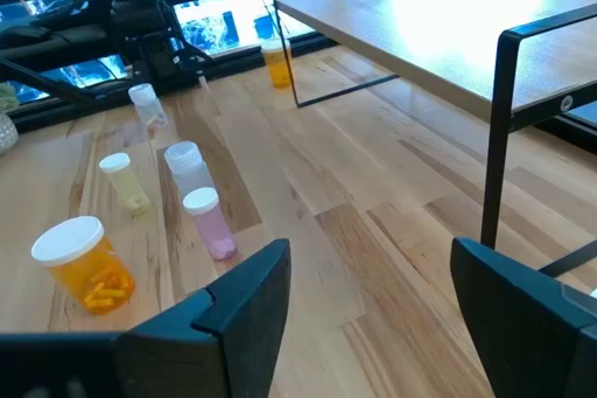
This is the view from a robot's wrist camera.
If the aim is to nudge the white bottle cap @ (72, 236) so it ends up further from the pink bottle @ (202, 207), should the gripper contact the white bottle cap @ (72, 236) on its right or left side from the camera's perspective?
right
An arrow drawn on the photo from the pink bottle @ (202, 207) to the white bottle cap @ (72, 236) points which way horizontally, left or right?
left
Measuring x from the photo's centre, increasing to the left, is the yellowish bottle @ (114, 165)'s horizontal error positive or negative?
positive
If the photo were flipped horizontally, which side would the yellowish bottle @ (114, 165) be on, left or right?
right
